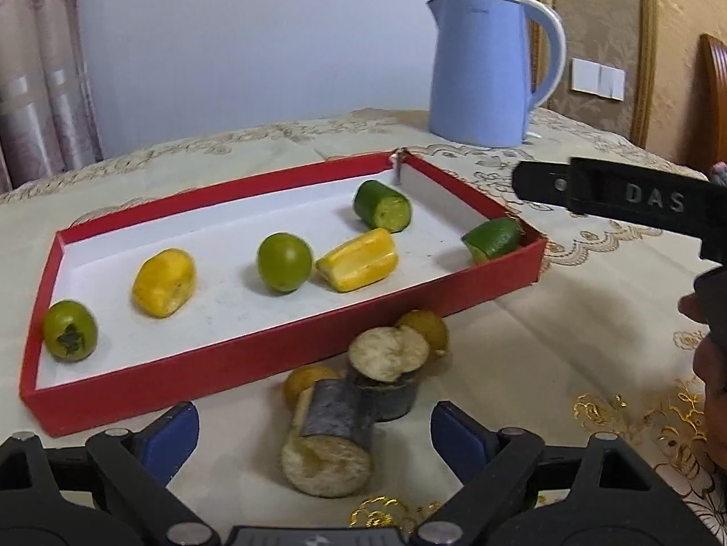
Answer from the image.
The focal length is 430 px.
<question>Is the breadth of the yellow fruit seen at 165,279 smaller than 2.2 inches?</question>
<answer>yes</answer>
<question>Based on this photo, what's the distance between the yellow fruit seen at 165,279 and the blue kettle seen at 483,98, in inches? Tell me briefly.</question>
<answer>Estimated: 19.8 inches.</answer>
